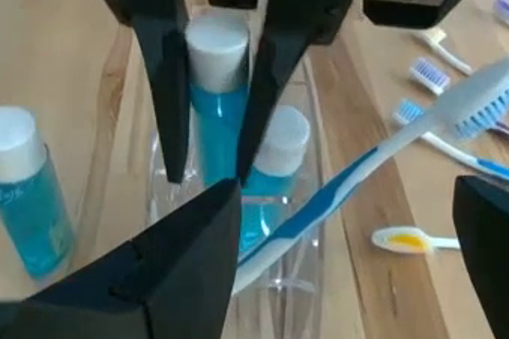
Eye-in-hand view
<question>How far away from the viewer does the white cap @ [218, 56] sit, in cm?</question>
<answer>16 cm</answer>
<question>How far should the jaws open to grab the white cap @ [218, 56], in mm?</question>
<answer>20 mm</answer>
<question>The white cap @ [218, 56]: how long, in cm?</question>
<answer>3 cm</answer>
